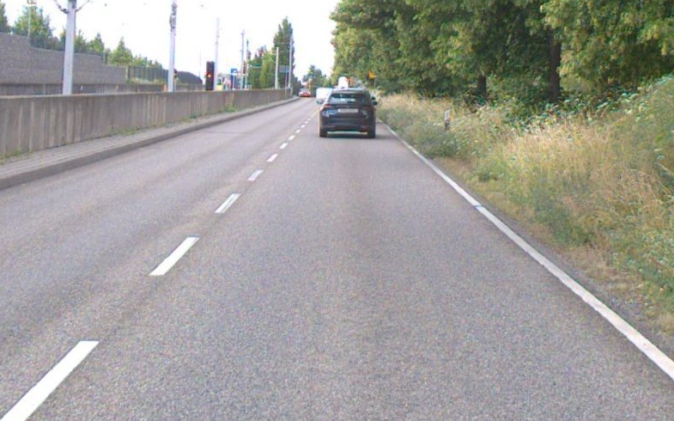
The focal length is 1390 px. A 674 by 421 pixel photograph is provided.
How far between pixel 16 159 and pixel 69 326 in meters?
16.3

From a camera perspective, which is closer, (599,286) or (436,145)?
(599,286)

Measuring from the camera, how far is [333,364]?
792cm

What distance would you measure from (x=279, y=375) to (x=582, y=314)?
2925 millimetres

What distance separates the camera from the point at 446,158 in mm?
30034

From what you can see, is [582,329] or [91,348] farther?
[582,329]

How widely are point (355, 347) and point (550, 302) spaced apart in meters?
2.35

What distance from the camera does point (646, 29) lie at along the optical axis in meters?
15.6

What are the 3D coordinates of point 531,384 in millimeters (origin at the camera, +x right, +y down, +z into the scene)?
(1029, 874, 7424)

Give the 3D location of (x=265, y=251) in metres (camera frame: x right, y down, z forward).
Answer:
(-0.67, 0.36, 13.25)

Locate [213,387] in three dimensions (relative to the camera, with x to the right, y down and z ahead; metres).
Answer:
(-0.64, 0.87, 7.34)

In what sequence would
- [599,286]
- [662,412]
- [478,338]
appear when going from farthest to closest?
[599,286], [478,338], [662,412]

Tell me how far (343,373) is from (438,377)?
0.52m

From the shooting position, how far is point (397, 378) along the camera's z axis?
7.52 m

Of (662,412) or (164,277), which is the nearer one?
(662,412)

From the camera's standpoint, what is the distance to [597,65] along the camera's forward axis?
55.4 feet

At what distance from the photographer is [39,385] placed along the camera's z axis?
7314 millimetres

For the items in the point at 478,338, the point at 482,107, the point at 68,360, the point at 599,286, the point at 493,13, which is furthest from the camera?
the point at 482,107

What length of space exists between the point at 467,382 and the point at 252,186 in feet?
48.5

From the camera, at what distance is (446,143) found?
1222 inches

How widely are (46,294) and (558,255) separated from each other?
4.94 m

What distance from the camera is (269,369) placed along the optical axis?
7.71 metres

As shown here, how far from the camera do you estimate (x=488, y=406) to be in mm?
6898
